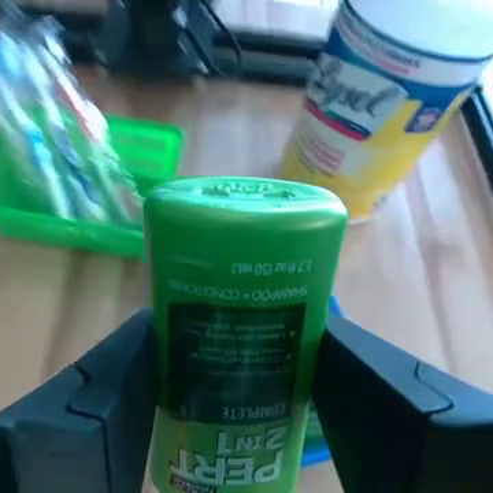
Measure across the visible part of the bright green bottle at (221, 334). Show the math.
Actual size ≈ 3.2 cm
Edge pixels: (156, 334), (321, 334)
Size in pixels = 321 - 156 = 165 px
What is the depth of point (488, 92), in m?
0.522
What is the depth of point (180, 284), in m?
0.082
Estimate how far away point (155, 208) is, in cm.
8.1
